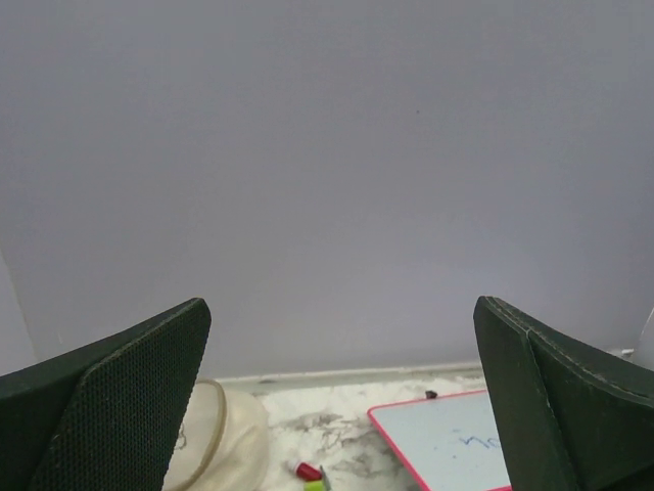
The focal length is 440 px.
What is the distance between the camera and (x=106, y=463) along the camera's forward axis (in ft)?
0.299

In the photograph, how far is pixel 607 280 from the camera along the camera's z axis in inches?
33.15

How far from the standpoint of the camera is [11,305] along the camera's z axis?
2.183 feet

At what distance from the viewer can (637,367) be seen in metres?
0.081

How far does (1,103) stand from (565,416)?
66.6 cm

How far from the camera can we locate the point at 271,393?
786 mm

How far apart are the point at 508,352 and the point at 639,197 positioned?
827mm

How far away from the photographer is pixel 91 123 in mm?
575

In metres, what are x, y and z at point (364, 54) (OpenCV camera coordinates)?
(0.049, -0.245, 0.569)

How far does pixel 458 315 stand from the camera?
826 millimetres

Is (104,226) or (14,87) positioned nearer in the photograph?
(14,87)

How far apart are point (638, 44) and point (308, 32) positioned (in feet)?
1.577

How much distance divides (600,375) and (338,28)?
55.9 centimetres

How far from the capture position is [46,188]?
0.608 metres

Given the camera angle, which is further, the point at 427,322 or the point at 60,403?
the point at 427,322

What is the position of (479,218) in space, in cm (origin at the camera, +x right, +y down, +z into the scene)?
(25.6, -4.5, 72.2)

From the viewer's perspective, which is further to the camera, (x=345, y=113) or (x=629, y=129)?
(x=629, y=129)

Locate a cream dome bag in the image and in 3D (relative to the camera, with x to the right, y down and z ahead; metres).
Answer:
(222,435), at (-0.132, 0.241, 0.570)
